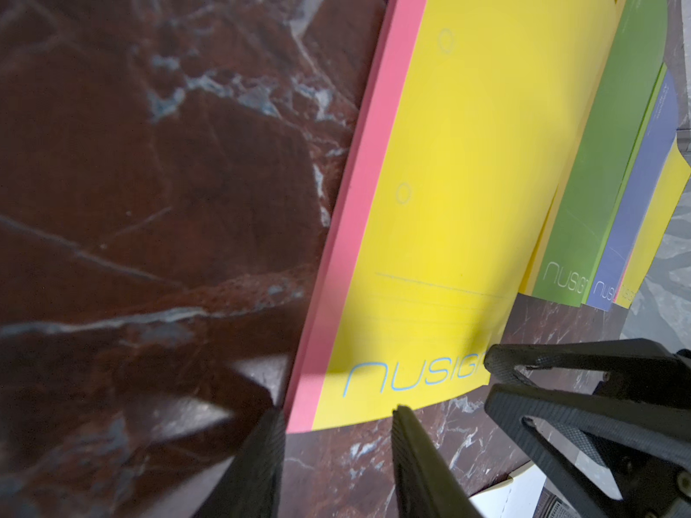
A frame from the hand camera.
Q1. Would at least one of these be false in the camera view: 'the purple notebook is right of the gripper', 'the gripper is left of the purple notebook'?
A1. No

Q2. Turn this picture through a half turn: is the purple notebook then on the left or right of it?
A2. Left

